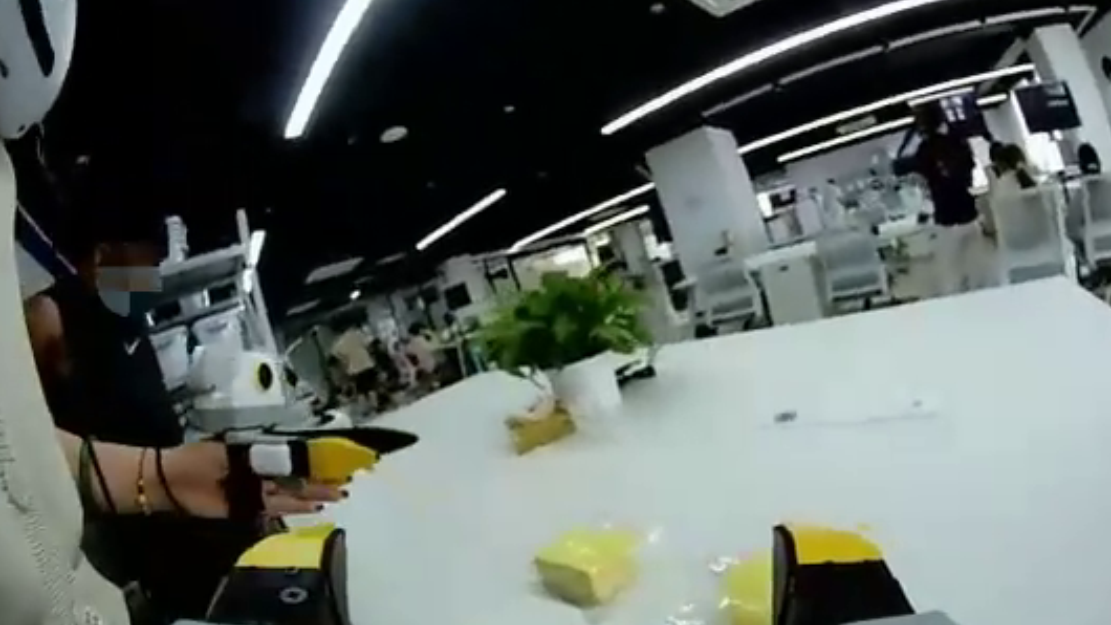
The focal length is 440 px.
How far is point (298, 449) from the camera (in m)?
0.27
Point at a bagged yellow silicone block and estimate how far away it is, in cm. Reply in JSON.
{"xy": [585, 567], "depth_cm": 37.3}
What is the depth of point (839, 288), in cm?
279.9
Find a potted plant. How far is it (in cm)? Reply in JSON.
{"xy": [558, 330], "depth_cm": 82.9}
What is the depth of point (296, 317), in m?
5.19
